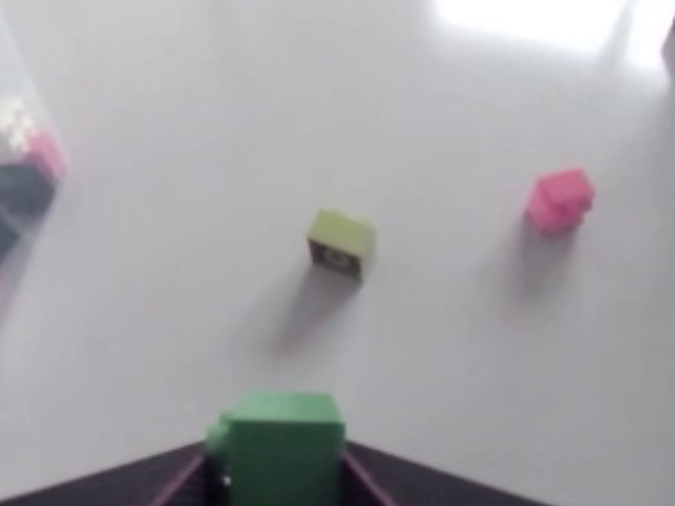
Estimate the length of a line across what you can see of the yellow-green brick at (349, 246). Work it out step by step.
Actual size ≈ 3.4 cm
Edges: (308, 231), (372, 255)
Size in pixels = √((372 − 308)² + (255 − 231)²) = 68 px
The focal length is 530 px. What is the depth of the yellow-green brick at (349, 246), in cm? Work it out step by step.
Depth = focal length × actual size ÷ size in pixels = 530 × 3.4 ÷ 68 = 26.5 cm
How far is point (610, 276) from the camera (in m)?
0.266
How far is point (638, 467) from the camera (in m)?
0.223
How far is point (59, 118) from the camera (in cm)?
38.0
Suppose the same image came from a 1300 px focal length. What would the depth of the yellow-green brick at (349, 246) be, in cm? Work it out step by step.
Depth = focal length × actual size ÷ size in pixels = 1300 × 3.4 ÷ 68 = 65.0 cm
